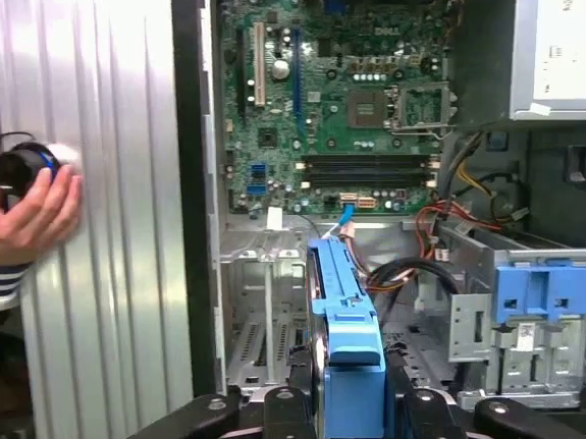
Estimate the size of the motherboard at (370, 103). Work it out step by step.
True size ≈ 25.9 cm
Opposite edges: (224, 103), (453, 103)
Size in pixels = 453 - 224 = 229 px
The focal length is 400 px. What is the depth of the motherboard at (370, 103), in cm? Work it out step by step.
Distance = focal length * true size / size in pixels = 400 * 25.9 / 229 = 45.2 cm
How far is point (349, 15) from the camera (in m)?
0.446
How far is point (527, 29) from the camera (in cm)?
32.7
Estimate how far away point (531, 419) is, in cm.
10.0
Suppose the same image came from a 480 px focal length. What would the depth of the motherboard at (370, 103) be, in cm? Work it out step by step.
Distance = focal length * true size / size in pixels = 480 * 25.9 / 229 = 54.3 cm
